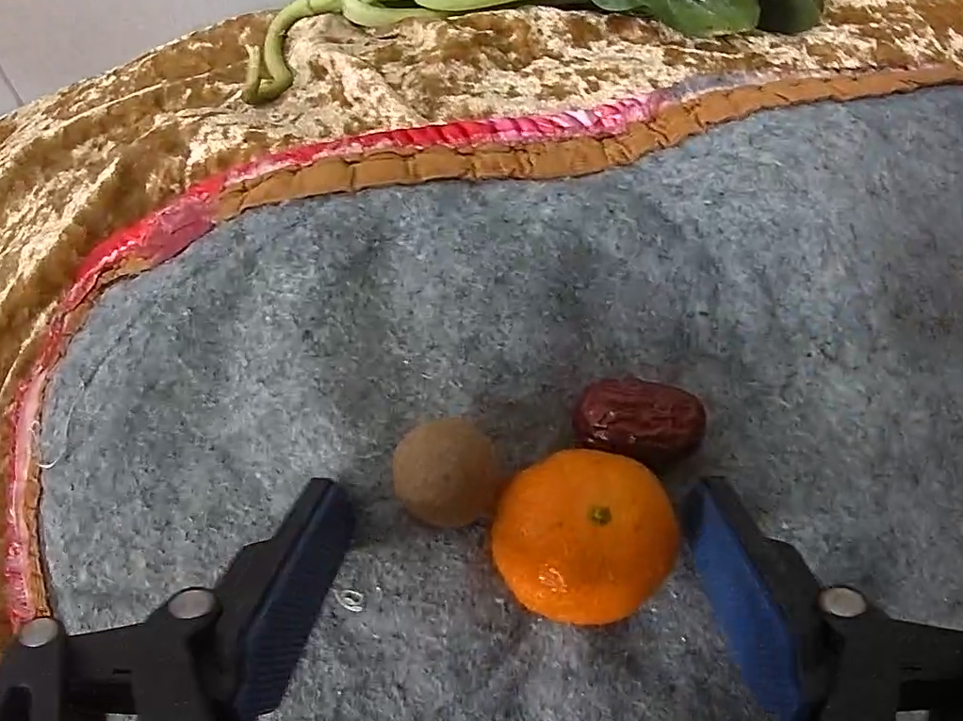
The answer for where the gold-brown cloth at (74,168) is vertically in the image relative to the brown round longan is up.
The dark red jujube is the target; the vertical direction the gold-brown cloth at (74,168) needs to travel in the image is down.
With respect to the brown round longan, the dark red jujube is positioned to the right in the frame.
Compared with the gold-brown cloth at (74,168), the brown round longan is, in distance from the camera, closer.
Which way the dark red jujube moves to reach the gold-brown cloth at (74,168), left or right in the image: left.
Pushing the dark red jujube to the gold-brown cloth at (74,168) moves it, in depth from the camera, farther
